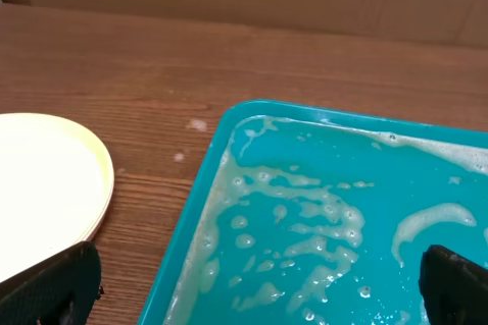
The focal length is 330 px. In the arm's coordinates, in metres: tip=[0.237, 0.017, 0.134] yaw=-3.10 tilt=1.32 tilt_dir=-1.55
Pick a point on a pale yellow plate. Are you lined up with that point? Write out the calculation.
Pale yellow plate: at (25, 171)
Where the gripper would land if lowered straight down: below the picture
Error right in the picture ~ -0.197 m
Error up in the picture ~ 0.153 m
Picture right, in the arm's axes = (cos(yaw), sin(yaw)) = (cos(-3.10), sin(-3.10)) = (-0.999, -0.042)
Picture up, in the arm's axes = (-sin(yaw), cos(yaw)) = (0.042, -0.999)
Move = error right * picture right + error up * picture up = -0.197 * (-0.999, -0.042) + 0.153 * (0.042, -0.999) = (0.203, -0.145) m
New position = tip + move = (0.237, 0.017) + (0.203, -0.145) = (0.440, -0.128) m
Length of the move = sqrt(0.203**2 + (-0.145)**2) = 0.249 m
Lined up (within 0.02 m)? 0.249 >= 0.02, so no
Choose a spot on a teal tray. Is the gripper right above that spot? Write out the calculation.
Teal tray: at (333, 188)
Where the gripper would land if lowered straight down: below the picture
Error right in the picture ~ 0.079 m
Error up in the picture ~ 0.151 m
Picture right, in the arm's axes = (cos(yaw), sin(yaw)) = (cos(-3.10), sin(-3.10)) = (-0.999, -0.042)
Picture up, in the arm's axes = (-sin(yaw), cos(yaw)) = (0.042, -0.999)
Move = error right * picture right + error up * picture up = 0.079 * (-0.999, -0.042) + 0.151 * (0.042, -0.999) = (-0.073, -0.154) m
New position = tip + move = (0.237, 0.017) + (-0.073, -0.154) = (0.164, -0.137) m
Length of the move = sqrt((-0.073)**2 + (-0.154)**2) = 0.170 m
Lined up (within 0.02 m)? 0.170 >= 0.02, so no
